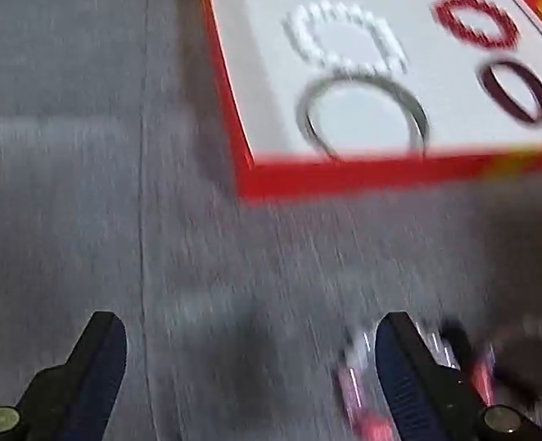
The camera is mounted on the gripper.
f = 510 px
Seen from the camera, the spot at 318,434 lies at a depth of 16.4 centimeters.
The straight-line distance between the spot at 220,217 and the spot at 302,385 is 7.6 centimeters.
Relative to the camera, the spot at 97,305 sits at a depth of 17.6 centimeters.
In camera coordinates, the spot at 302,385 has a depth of 17.3 centimeters.
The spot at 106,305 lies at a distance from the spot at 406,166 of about 13.6 centimeters.
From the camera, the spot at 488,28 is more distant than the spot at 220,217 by 10.5 centimeters.
